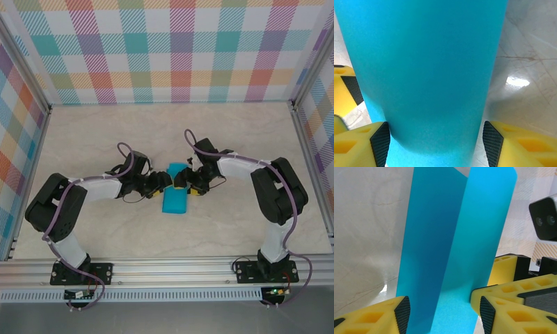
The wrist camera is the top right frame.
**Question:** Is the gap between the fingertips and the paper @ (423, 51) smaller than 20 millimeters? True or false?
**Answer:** false

